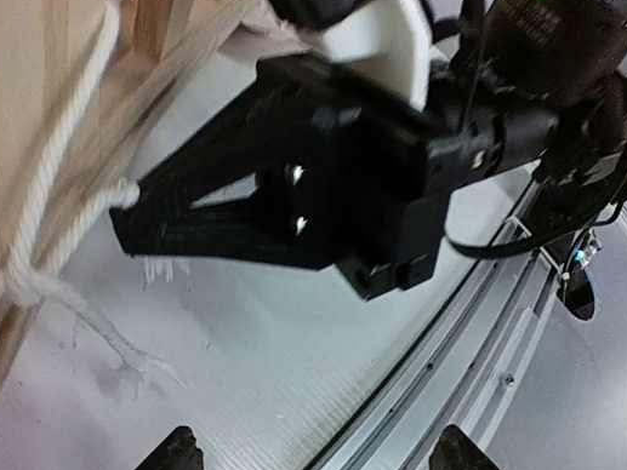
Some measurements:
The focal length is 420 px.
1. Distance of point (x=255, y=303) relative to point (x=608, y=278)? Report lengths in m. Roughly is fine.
0.45 m.
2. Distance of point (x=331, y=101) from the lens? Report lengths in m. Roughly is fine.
0.13 m.
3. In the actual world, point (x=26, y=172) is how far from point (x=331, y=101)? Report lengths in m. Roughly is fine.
0.10 m.
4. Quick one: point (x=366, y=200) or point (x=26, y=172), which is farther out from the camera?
Point (x=366, y=200).
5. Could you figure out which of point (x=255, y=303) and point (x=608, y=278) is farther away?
Point (x=608, y=278).
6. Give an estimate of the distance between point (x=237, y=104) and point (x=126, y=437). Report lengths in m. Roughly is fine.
0.18 m.
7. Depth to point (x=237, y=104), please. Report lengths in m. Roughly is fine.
0.14 m.
